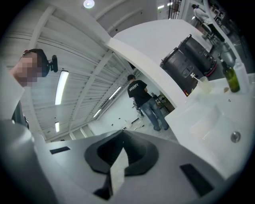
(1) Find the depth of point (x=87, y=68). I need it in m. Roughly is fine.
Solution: 1.68 m
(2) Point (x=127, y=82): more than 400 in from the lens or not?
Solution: nope
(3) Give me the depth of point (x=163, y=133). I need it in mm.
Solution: 1316 mm
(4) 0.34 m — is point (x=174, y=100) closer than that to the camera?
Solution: nope
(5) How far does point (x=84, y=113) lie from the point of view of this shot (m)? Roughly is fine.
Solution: 3.88 m
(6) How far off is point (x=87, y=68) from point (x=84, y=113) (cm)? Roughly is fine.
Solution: 341 cm
